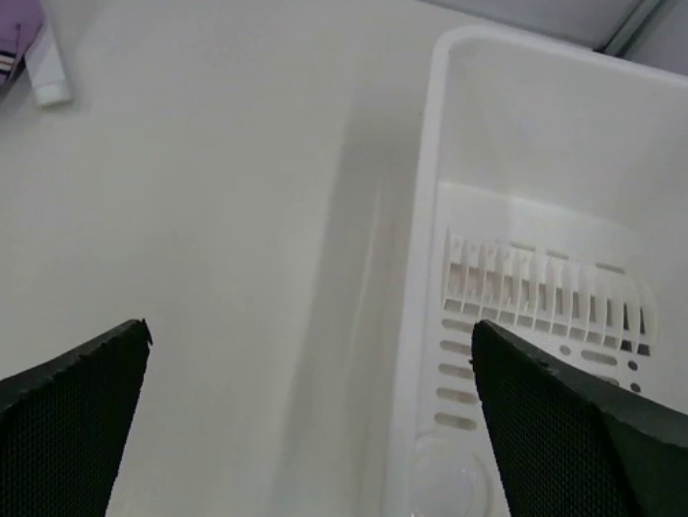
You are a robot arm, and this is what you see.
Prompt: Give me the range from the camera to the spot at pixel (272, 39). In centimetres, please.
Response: The spot at pixel (272, 39) appears at a camera distance of 55.7 cm.

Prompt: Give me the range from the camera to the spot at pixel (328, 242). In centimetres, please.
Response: The spot at pixel (328, 242) appears at a camera distance of 45.8 cm.

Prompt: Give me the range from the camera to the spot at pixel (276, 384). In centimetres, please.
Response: The spot at pixel (276, 384) appears at a camera distance of 39.5 cm.

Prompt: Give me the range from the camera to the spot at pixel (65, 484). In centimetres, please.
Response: The spot at pixel (65, 484) appears at a camera distance of 9.7 cm.

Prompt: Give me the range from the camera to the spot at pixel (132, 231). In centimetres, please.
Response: The spot at pixel (132, 231) appears at a camera distance of 42.8 cm.

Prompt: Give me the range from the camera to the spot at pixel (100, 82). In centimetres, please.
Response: The spot at pixel (100, 82) appears at a camera distance of 49.0 cm.

